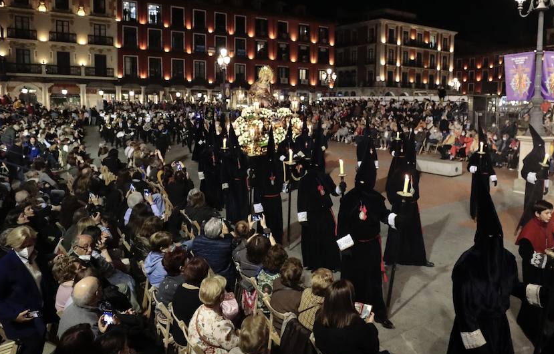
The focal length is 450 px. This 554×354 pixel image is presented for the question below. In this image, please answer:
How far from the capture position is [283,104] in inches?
617

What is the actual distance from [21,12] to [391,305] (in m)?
48.4

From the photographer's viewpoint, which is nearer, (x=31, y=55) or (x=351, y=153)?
(x=351, y=153)

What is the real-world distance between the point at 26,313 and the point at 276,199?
4485mm

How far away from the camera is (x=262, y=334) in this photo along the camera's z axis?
3059mm

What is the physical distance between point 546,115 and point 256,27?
140ft

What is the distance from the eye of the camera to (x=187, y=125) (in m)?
22.9

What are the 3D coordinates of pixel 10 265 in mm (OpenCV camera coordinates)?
(-2347, 779, 4483)

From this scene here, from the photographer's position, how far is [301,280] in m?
4.35

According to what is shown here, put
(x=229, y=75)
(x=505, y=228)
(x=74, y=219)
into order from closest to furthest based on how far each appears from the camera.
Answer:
1. (x=74, y=219)
2. (x=505, y=228)
3. (x=229, y=75)

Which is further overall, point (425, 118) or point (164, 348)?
point (425, 118)

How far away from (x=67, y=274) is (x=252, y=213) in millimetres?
5000

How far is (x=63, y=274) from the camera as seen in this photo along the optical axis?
4597 millimetres

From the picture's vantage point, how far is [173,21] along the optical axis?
167ft

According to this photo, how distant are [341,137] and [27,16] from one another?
114ft

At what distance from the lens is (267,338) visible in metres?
3.08

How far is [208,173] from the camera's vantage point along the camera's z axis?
11.3 meters

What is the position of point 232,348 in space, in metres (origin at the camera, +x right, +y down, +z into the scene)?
(-0.30, 1.25, 3.44)

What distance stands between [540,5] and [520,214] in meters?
4.71

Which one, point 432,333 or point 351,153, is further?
point 351,153

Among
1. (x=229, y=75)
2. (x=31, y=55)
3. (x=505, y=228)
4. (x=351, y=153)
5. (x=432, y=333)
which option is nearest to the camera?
(x=432, y=333)

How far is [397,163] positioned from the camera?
1023 centimetres

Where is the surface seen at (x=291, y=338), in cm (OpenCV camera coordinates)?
(14, 133, 380)
